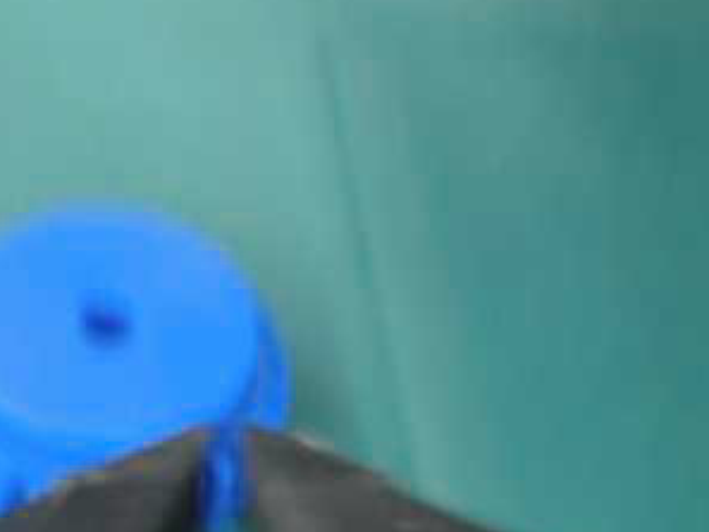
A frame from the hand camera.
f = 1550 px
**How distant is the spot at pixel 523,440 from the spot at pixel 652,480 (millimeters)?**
Just about 30 millimeters.

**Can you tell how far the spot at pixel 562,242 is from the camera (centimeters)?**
Depth: 40.6 centimeters.

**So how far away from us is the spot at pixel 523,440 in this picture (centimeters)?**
The camera is 35.5 centimeters from the spot at pixel 523,440.

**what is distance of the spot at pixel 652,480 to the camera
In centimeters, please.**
The depth is 35.4 centimeters.

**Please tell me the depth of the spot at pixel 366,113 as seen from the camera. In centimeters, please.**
Roughly 43.2 centimeters.

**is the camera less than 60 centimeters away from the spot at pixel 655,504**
Yes.

